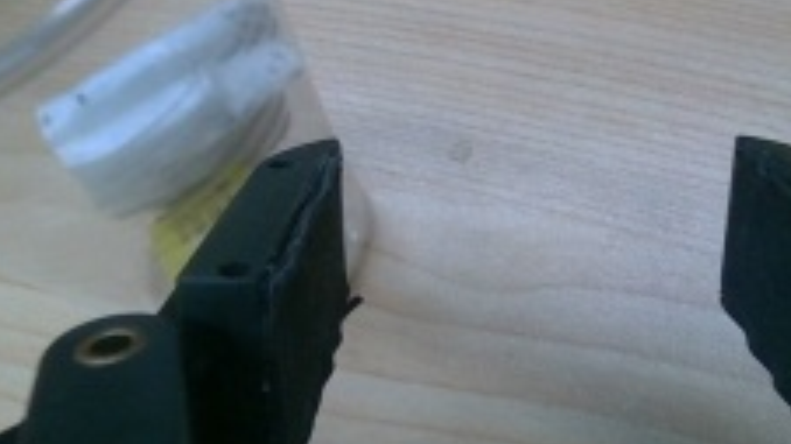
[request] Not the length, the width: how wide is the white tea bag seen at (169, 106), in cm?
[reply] 2.3 centimetres
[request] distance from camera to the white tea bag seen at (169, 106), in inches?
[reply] 4.5 inches
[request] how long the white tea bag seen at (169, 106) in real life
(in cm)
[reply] 3.8 centimetres
